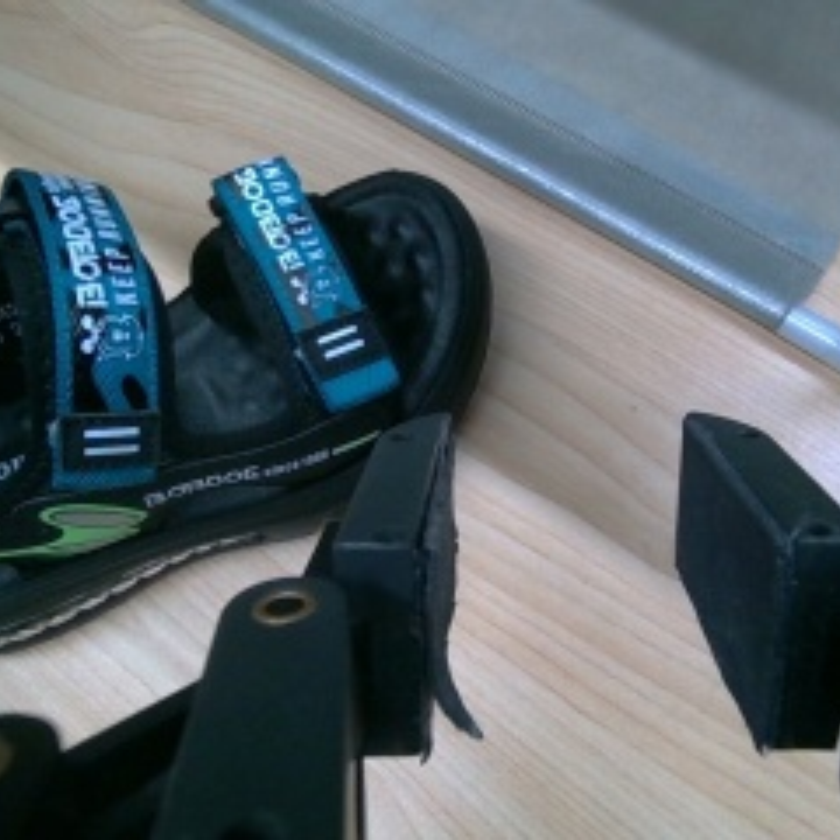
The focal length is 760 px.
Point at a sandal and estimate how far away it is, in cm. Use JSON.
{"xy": [148, 432], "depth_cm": 15.7}
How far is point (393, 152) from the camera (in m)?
0.260
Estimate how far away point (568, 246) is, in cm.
24.9
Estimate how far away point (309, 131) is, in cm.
26.3
